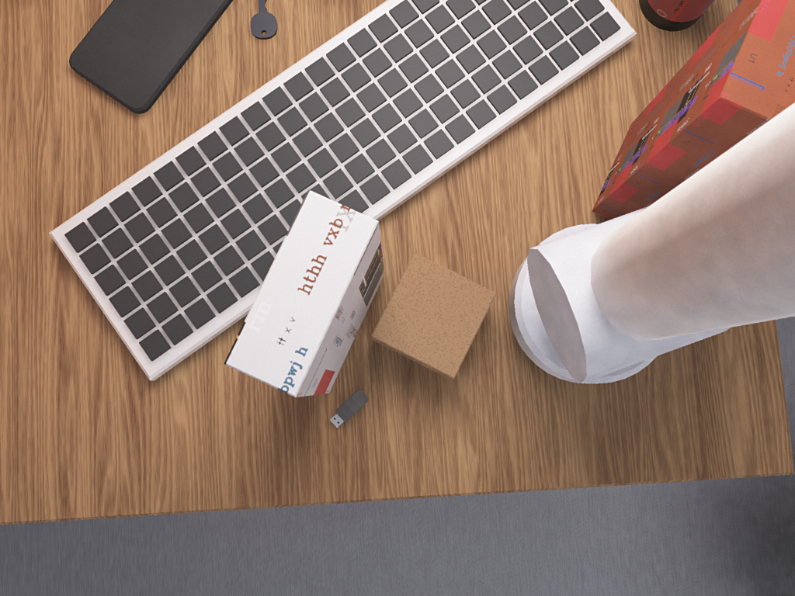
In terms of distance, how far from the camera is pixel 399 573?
1.393 m

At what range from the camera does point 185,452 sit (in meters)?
0.529

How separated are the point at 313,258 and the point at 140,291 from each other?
0.698 feet

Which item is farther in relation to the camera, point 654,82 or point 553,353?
point 654,82

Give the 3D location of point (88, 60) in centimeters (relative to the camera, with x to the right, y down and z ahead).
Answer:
(-22.9, -17.6, 55.3)

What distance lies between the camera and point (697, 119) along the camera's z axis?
1.168 feet

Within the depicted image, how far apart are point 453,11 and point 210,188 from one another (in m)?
0.220

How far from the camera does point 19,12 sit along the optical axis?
56.6cm

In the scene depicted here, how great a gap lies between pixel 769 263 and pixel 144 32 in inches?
19.15

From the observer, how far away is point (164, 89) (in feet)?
1.830

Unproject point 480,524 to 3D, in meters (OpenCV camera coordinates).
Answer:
(0.156, 0.427, 1.403)

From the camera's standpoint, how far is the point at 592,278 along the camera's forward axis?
1.289ft

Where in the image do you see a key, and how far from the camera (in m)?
(263, 22), 0.562 m

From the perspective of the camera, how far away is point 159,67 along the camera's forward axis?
1.814ft

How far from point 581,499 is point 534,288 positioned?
1.053 m

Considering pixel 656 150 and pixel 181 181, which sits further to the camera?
pixel 181 181

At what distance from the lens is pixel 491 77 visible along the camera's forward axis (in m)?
0.543

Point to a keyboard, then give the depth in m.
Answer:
(327, 140), 0.537 m

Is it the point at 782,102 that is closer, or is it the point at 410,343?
the point at 782,102
